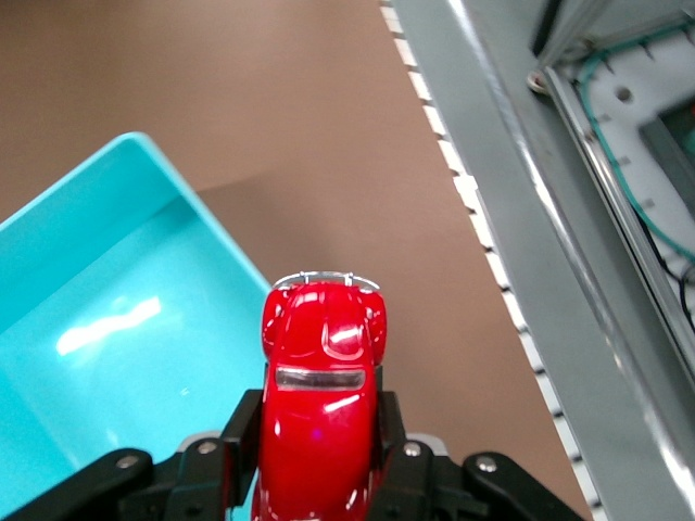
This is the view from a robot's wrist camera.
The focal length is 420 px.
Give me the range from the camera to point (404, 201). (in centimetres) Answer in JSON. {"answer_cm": 39.8}
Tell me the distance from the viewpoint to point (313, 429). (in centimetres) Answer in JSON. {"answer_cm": 12.8}
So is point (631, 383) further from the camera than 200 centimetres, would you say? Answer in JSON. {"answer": false}
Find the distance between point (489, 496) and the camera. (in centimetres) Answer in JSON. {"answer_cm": 9.8}
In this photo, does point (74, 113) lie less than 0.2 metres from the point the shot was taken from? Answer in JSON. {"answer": false}
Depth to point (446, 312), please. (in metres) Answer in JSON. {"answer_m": 0.382}
